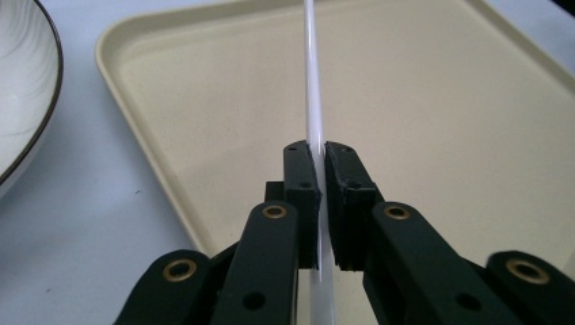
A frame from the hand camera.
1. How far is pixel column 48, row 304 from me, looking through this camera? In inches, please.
Somewhere near 4.2 in.
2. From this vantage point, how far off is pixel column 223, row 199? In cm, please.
It's about 14.1 cm away.
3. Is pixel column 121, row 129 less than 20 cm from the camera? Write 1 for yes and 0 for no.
1
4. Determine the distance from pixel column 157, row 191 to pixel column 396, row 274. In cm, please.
Straight line: 11.3 cm.
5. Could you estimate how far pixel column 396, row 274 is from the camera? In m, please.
Looks like 0.059 m.
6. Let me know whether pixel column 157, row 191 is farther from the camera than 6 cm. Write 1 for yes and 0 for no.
1
